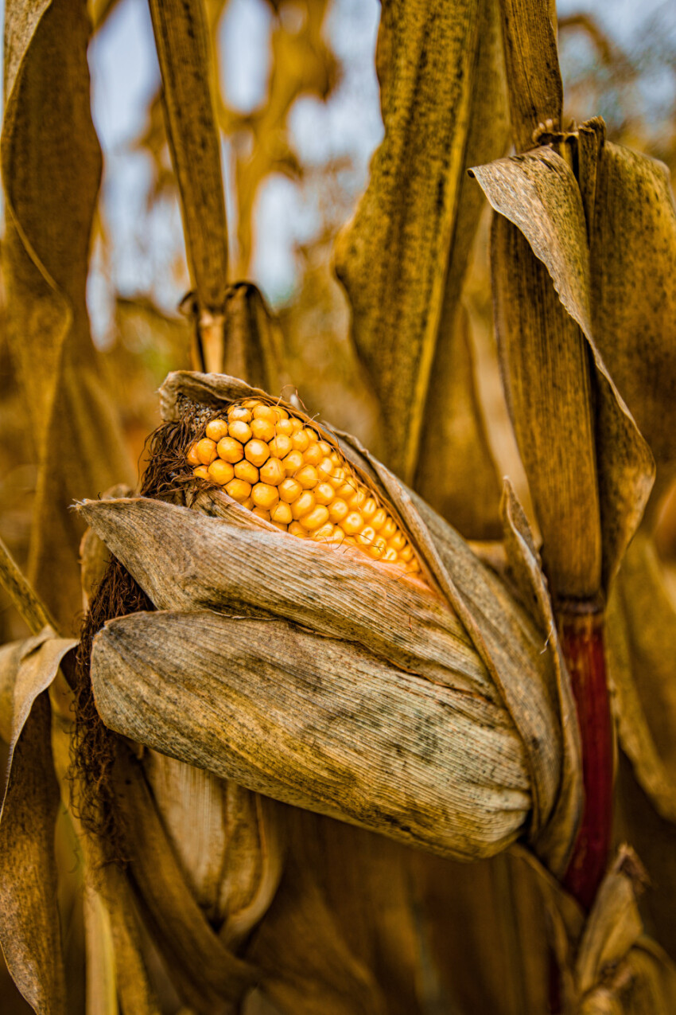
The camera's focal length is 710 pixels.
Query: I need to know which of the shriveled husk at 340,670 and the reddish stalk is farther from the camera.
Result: the reddish stalk
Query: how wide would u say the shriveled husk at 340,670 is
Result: 112 millimetres
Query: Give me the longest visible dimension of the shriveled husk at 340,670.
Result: 196 millimetres
